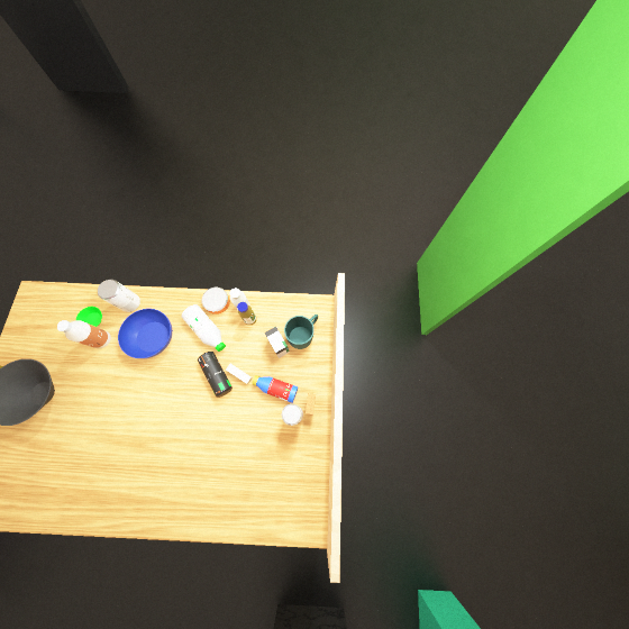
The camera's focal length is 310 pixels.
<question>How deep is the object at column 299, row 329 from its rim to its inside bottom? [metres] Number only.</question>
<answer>0.091</answer>
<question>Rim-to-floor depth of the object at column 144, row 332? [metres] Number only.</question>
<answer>0.049</answer>
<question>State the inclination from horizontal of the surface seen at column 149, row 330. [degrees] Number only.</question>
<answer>0</answer>
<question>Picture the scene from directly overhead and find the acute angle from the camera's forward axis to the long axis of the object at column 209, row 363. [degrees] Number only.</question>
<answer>34</answer>
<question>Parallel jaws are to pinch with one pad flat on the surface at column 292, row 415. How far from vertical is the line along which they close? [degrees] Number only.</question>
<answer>1</answer>
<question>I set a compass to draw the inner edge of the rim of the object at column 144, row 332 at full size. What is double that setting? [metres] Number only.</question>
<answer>0.154</answer>
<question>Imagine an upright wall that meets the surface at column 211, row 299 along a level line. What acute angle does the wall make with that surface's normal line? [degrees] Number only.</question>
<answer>0</answer>
